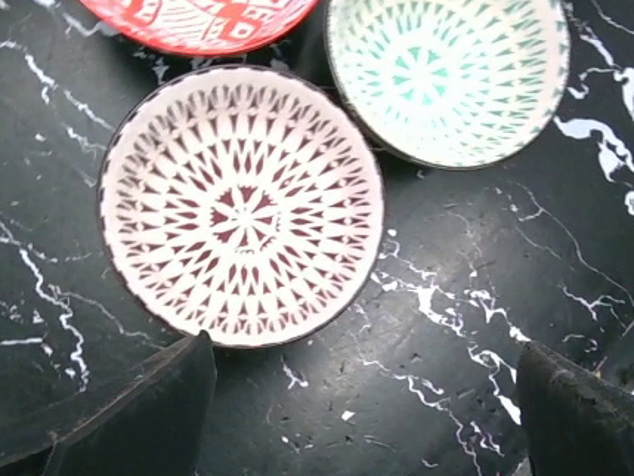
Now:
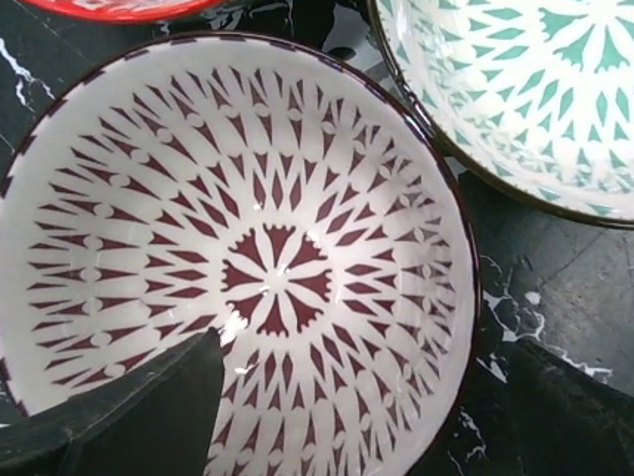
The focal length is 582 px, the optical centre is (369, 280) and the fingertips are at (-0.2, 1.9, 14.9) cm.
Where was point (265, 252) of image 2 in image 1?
[238, 201]
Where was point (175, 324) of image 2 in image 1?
[181, 246]
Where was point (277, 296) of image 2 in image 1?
[246, 229]
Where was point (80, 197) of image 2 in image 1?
[134, 175]
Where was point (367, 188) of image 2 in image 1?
[307, 160]
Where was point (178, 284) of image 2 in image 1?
[182, 221]
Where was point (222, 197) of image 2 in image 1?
[213, 165]
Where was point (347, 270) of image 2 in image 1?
[291, 211]
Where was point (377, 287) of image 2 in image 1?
[311, 219]
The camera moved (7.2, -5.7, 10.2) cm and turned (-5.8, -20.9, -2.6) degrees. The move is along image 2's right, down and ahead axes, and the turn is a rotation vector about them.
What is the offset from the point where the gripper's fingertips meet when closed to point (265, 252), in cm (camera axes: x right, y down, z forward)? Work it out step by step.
Same point in image 1: (238, 201)
Lens distortion: small
With the camera's turn undone = (238, 201) rotated by (5.8, 20.9, 2.6) degrees = (458, 140)
Disparity in x = 458 − 265 = 193 px
Pixels from centre = 458 − 369 = 89 px
Depth = (focal length × move right − pixels from centre × move ahead) / disparity = (582 × 7.2 − 89 × 10.2) / 193 = (4190.4 − 907.8) / 193 = 3282.6 / 193 = 17.0 cm
Right of the camera = (x − centre x) × depth / focal length = (265 − 369) × 17.0 / 582 = -3.0 cm
Down from the camera = (y − centre y) × depth / focal length = (252 − 280) × 17.0 / 582 = -0.8 cm
Offset = (right, down, depth) − fingertips = (-3.0, -0.8, 17.0) − (-0.2, 1.9, 14.9) = (-2.8, -2.7, 2.1) cm
If I closed now, would that point be between the fingertips? no
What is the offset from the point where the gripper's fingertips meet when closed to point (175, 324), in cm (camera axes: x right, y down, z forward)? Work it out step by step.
Same point in image 1: (181, 246)
Lens distortion: small
With the camera's turn undone = (181, 246) rotated by (5.8, 20.9, 2.6) degrees = (402, 185)
Disparity in x = 402 − 175 = 227 px
Pixels from centre = 402 − 369 = 33 px
Depth = (focal length × move right − pixels from centre × move ahead) / disparity = (582 × 7.2 − 33 × 10.2) / 227 = (4190.4 − 336.6) / 227 = 3853.8 / 227 = 17.0 cm
Right of the camera = (x − centre x) × depth / focal length = (175 − 369) × 17.0 / 582 = -5.7 cm
Down from the camera = (y − centre y) × depth / focal length = (324 − 280) × 17.0 / 582 = 1.3 cm
Offset = (right, down, depth) − fingertips = (-5.7, 1.3, 17.0) − (-0.2, 1.9, 14.9) = (-5.5, -0.6, 2.1) cm
If I closed now, would that point be between the fingertips? no
